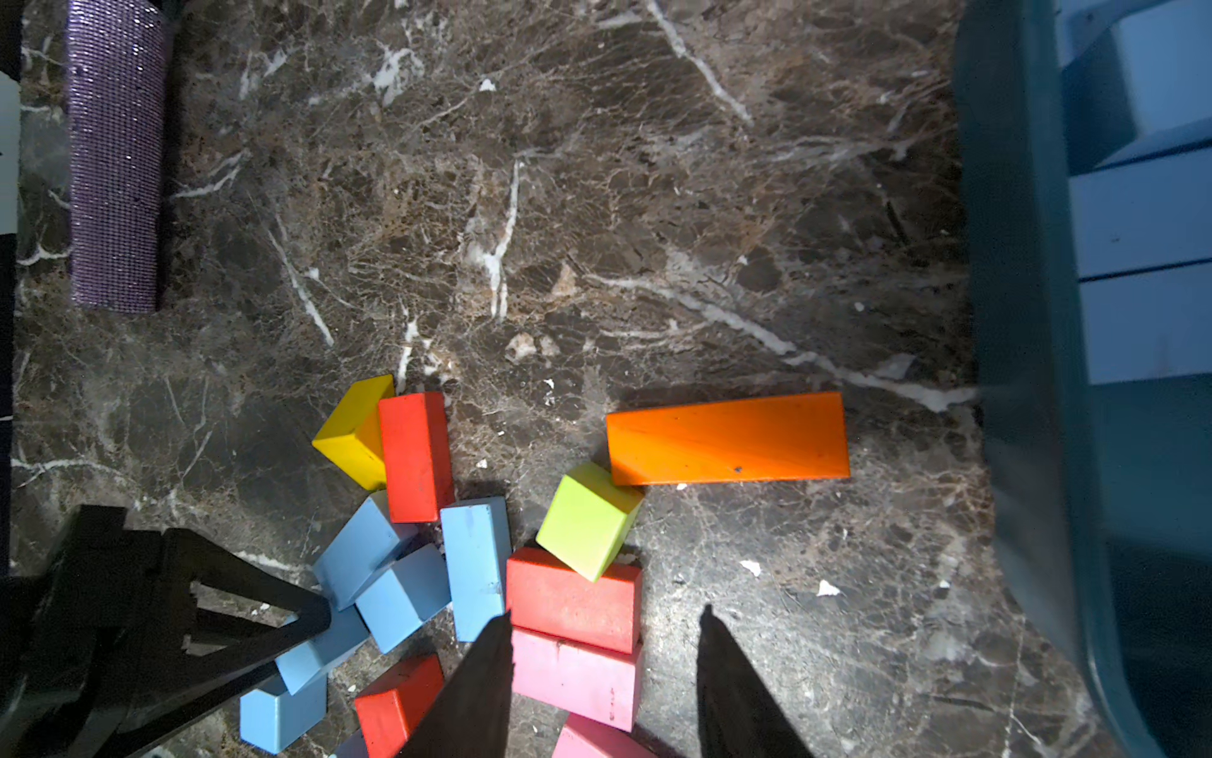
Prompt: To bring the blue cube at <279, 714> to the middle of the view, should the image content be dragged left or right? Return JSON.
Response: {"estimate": "right"}

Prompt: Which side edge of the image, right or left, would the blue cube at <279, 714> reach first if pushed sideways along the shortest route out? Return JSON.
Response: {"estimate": "left"}

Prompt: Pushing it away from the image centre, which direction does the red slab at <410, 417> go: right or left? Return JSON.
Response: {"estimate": "left"}

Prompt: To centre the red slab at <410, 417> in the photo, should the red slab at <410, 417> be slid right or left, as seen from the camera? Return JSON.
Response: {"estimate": "right"}

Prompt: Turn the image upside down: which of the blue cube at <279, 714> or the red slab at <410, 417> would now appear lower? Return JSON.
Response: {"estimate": "the red slab"}

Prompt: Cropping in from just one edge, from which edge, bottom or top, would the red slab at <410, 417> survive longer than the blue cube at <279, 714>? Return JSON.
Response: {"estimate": "bottom"}

